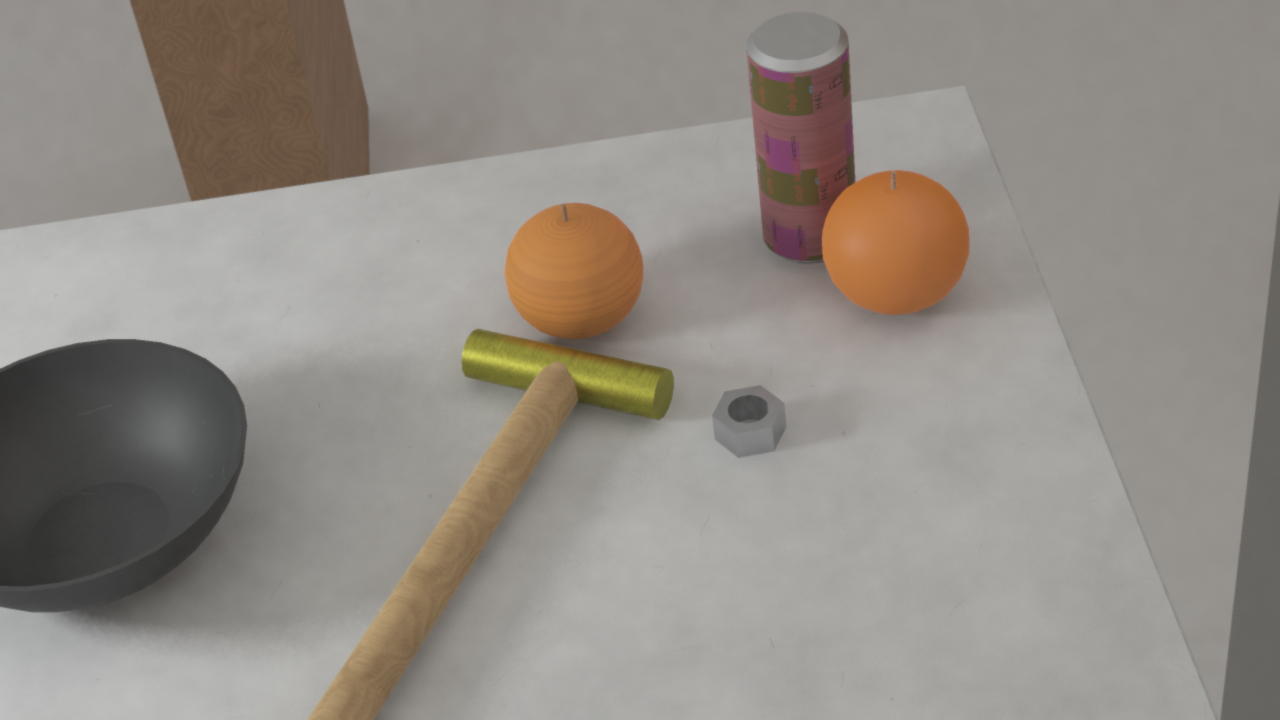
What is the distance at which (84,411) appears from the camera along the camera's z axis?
111.7cm

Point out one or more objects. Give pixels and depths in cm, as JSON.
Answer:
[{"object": "bowl", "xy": [110, 469], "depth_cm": 111.2}, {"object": "nut", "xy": [749, 409], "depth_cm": 109.2}]

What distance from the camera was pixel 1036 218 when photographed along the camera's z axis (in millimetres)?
2624

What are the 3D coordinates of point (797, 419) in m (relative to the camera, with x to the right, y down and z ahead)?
(0.080, 0.030, 1.093)

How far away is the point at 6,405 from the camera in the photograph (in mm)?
1105

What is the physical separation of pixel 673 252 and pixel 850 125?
0.428ft

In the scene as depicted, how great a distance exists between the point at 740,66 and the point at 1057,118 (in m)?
0.444

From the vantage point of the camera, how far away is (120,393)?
1.116m

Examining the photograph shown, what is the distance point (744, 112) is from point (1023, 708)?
1.976 metres

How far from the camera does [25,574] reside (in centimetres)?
106.1

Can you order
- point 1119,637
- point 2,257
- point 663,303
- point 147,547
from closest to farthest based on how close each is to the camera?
point 1119,637 < point 147,547 < point 663,303 < point 2,257

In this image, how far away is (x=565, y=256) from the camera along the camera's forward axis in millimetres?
1112

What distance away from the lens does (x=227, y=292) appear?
122.2 centimetres

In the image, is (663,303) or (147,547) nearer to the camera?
(147,547)

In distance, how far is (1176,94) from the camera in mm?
2784

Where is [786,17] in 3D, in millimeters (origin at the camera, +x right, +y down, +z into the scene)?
(77, -180, 1128)

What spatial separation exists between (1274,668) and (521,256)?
2.438 feet

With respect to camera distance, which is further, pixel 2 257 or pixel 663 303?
pixel 2 257
